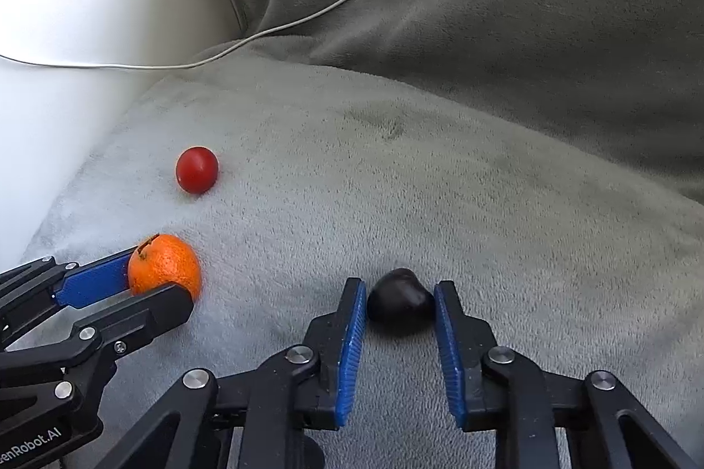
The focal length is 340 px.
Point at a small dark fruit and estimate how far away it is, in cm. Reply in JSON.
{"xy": [399, 301], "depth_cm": 11.5}
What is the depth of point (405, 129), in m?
0.177
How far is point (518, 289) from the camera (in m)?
0.125
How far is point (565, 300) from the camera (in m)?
0.120
